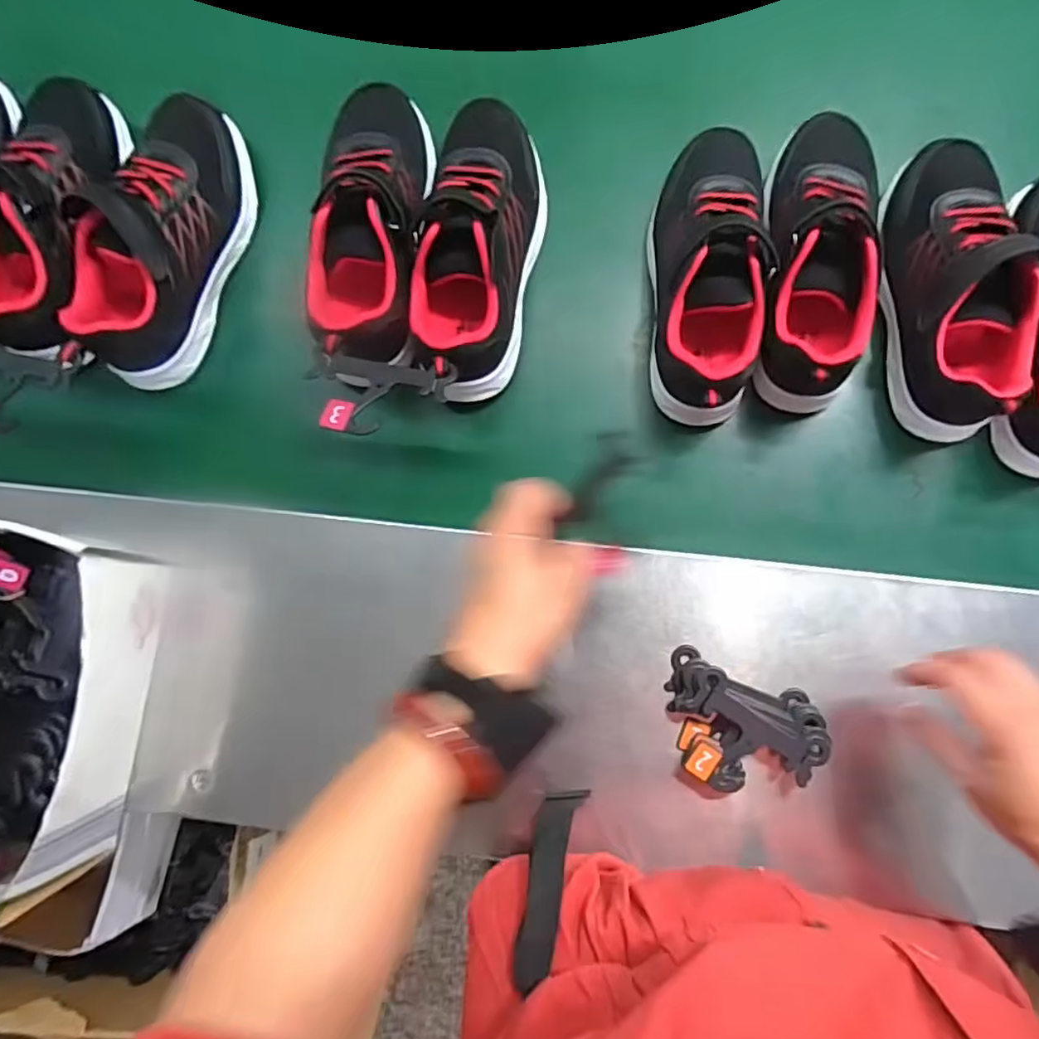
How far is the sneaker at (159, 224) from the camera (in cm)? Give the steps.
Opposite edges: (205, 100), (103, 365)
Real size across the view ≈ 23.0 cm
Apparent size = √((205 - 103)² + (365 - 100)²) = 284 px
Focal length ≈ 600 px
Depth = focal length · real size / apparent size = 600 · 23.0 / 284 = 48.6 cm
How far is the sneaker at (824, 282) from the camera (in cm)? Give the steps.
Opposite edges: (835, 112), (808, 416)
Real size across the view ≈ 23.3 cm
Apparent size = √((835 - 808)² + (416 - 112)²) = 305 px
Depth = focal length · real size / apparent size = 600 · 23.3 / 305 = 45.8 cm
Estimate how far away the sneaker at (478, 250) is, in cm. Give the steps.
Opposite edges: (508, 104), (447, 402)
Real size across the view ≈ 23.9 cm
Apparent size = √((508 - 447)² + (402 - 104)²) = 304 px
Depth = focal length · real size / apparent size = 600 · 23.9 / 304 = 47.2 cm
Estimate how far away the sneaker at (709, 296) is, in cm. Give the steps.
Opposite edges: (711, 127), (711, 427)
Real size across the view ≈ 23.4 cm
Apparent size = 427 - 127 = 300 px
Depth = focal length · real size / apparent size = 600 · 23.4 / 300 = 46.8 cm
